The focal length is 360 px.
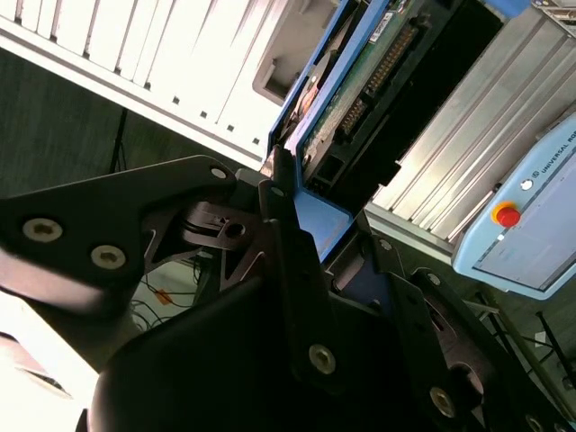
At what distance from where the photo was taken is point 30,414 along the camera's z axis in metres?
0.326

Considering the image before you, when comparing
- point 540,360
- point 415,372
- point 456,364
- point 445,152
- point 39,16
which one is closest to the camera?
point 415,372

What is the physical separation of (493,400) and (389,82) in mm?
98

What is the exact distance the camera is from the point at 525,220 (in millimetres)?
534

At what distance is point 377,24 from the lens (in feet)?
0.419

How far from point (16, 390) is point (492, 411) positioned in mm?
384

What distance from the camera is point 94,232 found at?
7.2cm

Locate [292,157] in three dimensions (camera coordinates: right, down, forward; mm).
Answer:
(3, -24, 153)

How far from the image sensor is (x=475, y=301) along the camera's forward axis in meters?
1.597

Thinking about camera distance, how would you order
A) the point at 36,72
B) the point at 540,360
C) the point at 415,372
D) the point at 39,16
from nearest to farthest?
the point at 415,372
the point at 39,16
the point at 36,72
the point at 540,360

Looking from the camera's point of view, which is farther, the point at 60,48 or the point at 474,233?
the point at 474,233

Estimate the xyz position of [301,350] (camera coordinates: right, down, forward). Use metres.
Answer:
(0.003, 0.026, 0.067)

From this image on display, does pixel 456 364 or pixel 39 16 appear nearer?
pixel 456 364

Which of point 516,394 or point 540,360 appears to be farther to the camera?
point 540,360

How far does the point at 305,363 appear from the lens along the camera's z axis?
0.065 metres

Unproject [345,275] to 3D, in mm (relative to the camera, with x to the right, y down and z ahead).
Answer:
(21, 23, 131)

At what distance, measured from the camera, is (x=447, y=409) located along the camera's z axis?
72mm

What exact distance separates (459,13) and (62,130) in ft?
5.040

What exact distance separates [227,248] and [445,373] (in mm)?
70

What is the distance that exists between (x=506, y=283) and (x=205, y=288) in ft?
3.157

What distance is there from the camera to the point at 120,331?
6.9 cm

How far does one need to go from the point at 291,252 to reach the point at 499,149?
0.537m

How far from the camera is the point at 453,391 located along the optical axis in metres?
0.077
